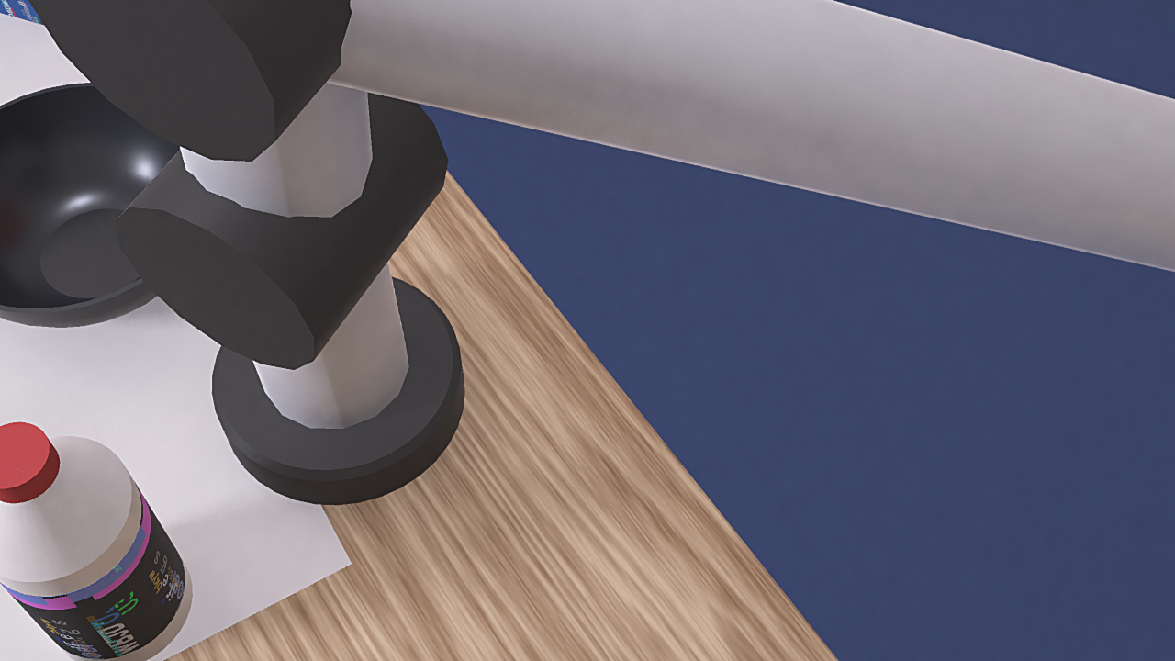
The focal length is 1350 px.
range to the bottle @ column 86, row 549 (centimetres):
55.8
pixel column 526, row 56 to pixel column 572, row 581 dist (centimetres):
30.0
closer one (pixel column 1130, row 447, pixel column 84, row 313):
pixel column 84, row 313
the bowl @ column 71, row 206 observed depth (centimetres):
79.3
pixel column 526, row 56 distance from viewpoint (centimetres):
46.8
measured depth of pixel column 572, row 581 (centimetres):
67.0
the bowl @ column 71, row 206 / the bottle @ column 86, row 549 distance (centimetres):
30.3
